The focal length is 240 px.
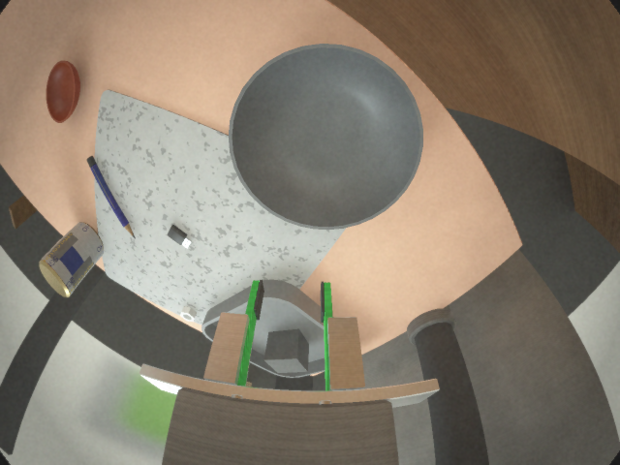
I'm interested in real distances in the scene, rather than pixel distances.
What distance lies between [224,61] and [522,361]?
57.4cm

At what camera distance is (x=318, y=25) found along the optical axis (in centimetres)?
14.4

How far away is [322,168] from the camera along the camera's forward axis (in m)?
0.213

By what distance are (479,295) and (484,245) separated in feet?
0.657

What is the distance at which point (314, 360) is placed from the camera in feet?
1.435

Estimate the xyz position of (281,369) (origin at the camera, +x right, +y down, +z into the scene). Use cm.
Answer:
(-4.8, 23.0, 34.9)

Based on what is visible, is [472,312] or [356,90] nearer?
[356,90]

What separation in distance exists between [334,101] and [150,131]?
19.0 centimetres

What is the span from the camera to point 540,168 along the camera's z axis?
2.818 ft

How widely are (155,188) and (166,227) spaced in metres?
0.055

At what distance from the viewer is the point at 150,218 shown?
0.257 metres

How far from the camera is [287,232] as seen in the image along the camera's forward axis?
0.858 ft

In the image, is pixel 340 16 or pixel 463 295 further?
pixel 463 295

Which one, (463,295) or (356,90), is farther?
(463,295)

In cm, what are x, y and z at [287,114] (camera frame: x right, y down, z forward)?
(-2.0, -10.1, 18.6)

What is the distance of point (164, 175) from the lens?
0.224m

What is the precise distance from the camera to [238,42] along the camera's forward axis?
0.499ft
